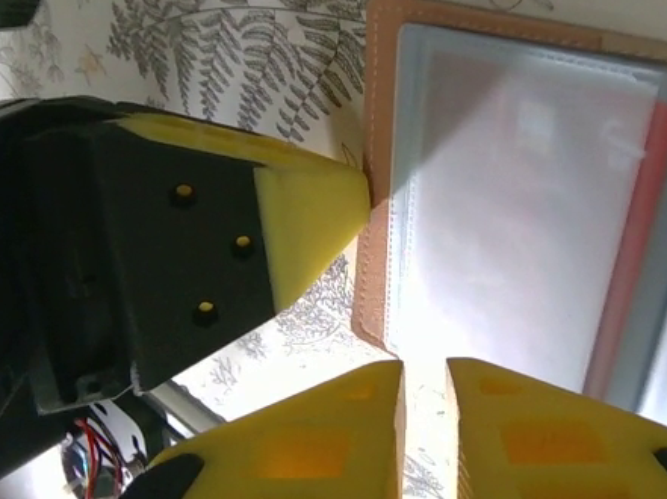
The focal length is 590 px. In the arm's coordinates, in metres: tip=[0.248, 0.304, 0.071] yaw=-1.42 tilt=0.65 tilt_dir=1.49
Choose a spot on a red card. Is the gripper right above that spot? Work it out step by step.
Red card: pixel (640, 216)
Where the gripper would land: (552, 271)
Gap right in the image ≈ 0.017 m
Gap up in the image ≈ 0.017 m
Image right, in the arm's axes = (cos(yaw), sin(yaw)) = (cos(-1.42), sin(-1.42)) = (0.150, -0.989)
Image up, in the arm's axes = (-sin(yaw), cos(yaw)) = (0.989, 0.150)
Move = gap right × image right + gap up × image up = 0.017 × (0.150, -0.989) + 0.017 × (0.989, 0.150) = (0.019, -0.014) m
Goal = tip + move = (0.248, 0.304) + (0.019, -0.014) = (0.267, 0.290) m
Length of the move = √(0.019² + (-0.014)²) = 0.024 m
Lined up (within 0.02 m)? 0.024 ≥ 0.02, so no
